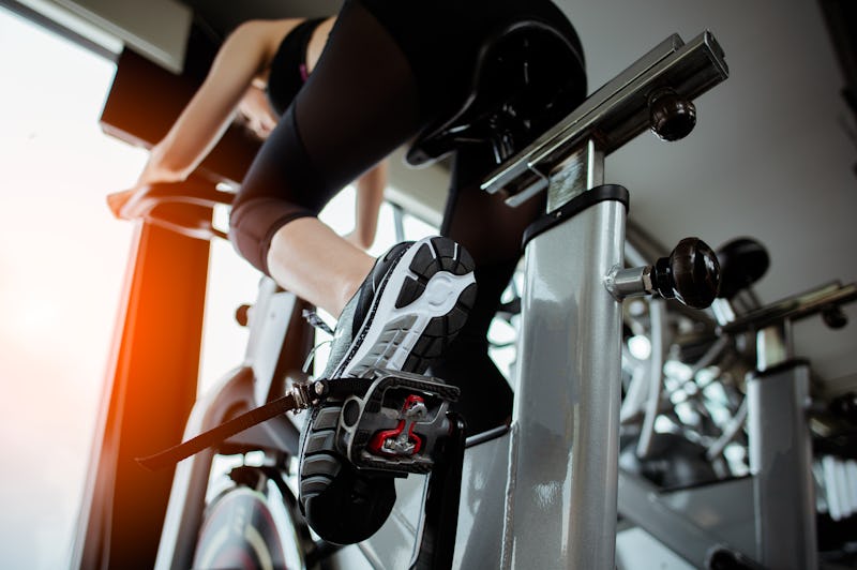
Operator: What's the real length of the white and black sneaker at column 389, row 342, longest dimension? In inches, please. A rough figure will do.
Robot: 10 in
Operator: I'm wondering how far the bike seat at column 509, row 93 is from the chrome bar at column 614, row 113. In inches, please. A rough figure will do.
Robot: 5 in
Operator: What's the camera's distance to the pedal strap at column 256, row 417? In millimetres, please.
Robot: 512 mm
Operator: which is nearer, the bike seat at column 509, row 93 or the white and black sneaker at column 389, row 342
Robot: The white and black sneaker
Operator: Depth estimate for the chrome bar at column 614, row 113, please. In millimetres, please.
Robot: 574 mm
